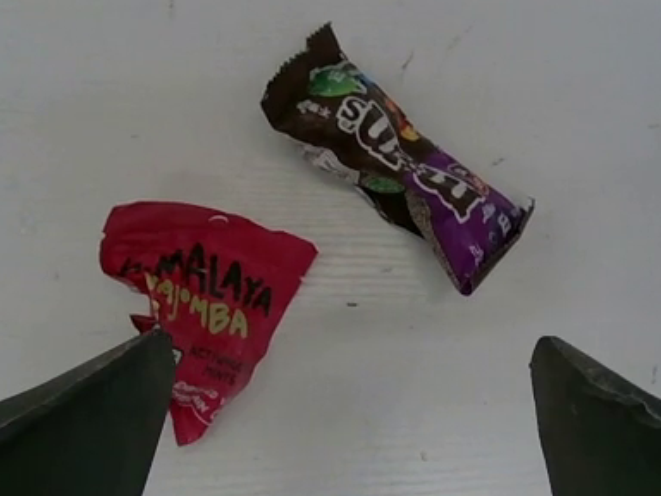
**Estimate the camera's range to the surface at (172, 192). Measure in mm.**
299 mm

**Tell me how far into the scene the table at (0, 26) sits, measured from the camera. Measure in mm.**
303 mm

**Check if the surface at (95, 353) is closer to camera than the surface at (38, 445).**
no

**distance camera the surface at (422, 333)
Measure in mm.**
295 mm

